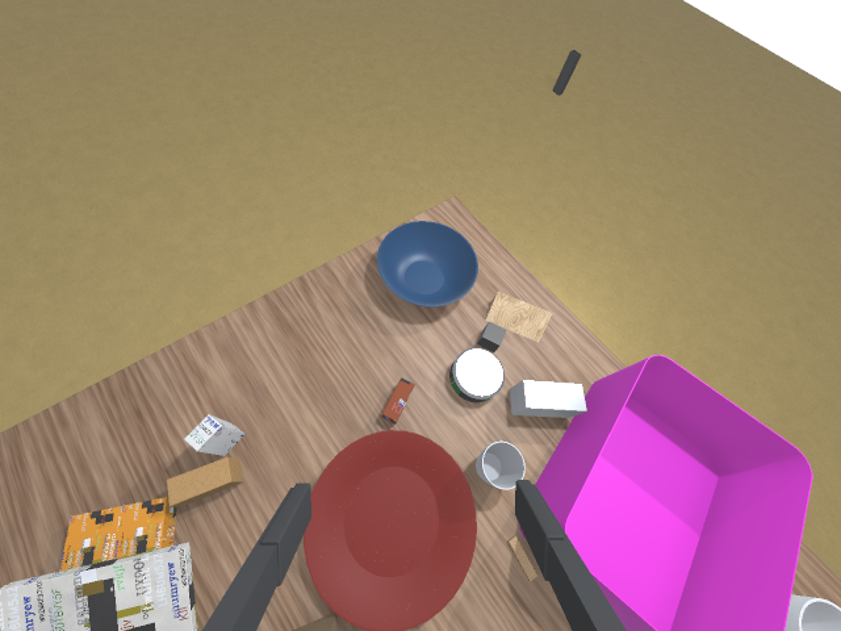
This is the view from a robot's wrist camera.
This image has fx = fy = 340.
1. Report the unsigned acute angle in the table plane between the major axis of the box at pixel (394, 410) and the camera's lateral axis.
64°
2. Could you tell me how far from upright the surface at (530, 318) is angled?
54°
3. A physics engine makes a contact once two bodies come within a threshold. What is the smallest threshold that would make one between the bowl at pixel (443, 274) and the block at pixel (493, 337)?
6.2 cm
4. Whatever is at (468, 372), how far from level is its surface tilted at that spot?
0°
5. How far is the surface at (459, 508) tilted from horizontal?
27°
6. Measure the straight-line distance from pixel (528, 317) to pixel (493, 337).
8.9 cm
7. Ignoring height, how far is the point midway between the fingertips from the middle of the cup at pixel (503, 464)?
15.5 cm
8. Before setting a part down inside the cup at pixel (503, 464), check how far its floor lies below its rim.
6.3 cm
